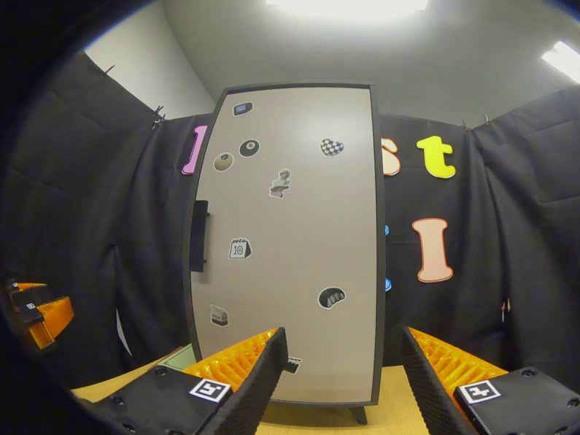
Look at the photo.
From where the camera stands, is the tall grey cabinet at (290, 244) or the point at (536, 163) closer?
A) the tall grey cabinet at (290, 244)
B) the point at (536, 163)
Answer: A) the tall grey cabinet at (290, 244)
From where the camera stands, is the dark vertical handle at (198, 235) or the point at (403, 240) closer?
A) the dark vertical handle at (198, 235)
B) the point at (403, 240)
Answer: A) the dark vertical handle at (198, 235)
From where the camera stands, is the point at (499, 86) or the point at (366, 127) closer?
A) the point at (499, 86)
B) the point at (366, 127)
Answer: B) the point at (366, 127)
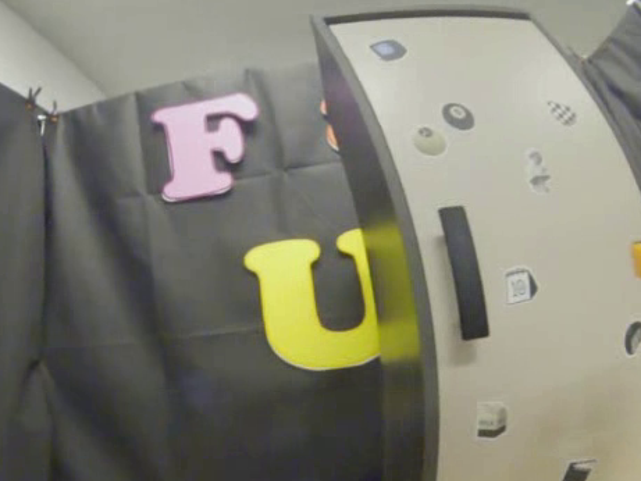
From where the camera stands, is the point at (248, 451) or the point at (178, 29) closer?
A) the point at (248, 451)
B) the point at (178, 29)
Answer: A) the point at (248, 451)
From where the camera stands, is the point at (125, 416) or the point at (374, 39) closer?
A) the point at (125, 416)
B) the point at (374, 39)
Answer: B) the point at (374, 39)
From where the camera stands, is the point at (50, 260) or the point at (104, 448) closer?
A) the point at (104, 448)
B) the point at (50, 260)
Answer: A) the point at (104, 448)
